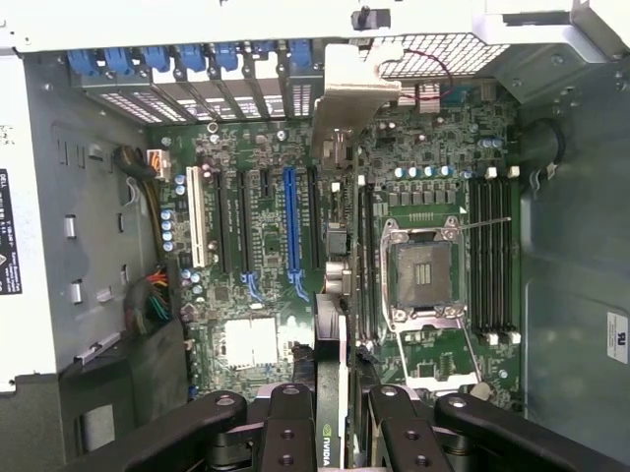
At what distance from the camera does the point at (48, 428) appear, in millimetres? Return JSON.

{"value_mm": 202}

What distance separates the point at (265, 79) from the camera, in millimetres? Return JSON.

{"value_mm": 237}

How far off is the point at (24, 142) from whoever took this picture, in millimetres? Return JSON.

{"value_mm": 192}

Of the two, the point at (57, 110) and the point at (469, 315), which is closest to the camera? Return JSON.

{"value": "point at (57, 110)"}

